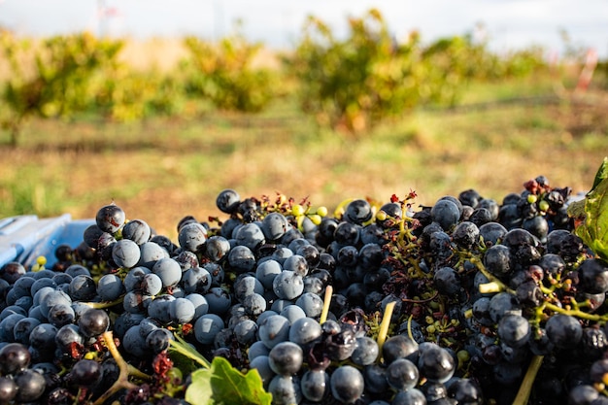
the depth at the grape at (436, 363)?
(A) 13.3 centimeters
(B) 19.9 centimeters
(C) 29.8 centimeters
C
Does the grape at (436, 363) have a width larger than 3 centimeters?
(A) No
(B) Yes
A
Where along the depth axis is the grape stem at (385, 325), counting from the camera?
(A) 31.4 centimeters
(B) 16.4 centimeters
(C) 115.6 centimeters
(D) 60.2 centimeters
A
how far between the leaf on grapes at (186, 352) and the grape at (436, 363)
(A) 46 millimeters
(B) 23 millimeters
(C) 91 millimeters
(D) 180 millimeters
C
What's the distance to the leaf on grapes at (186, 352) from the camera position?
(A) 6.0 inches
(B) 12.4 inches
B
